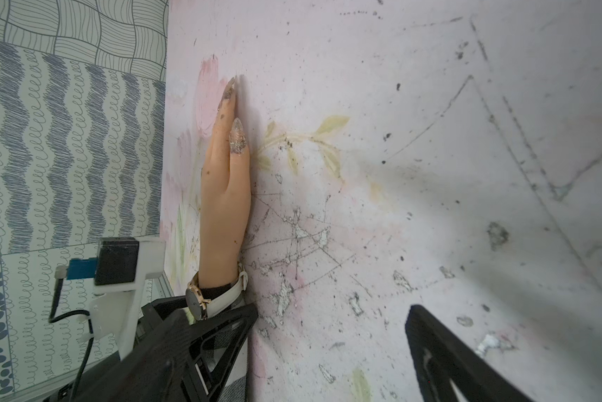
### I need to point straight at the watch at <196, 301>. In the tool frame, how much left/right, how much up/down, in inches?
left: 3.6, down: 3.8

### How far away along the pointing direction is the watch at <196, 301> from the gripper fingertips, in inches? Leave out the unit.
3.4

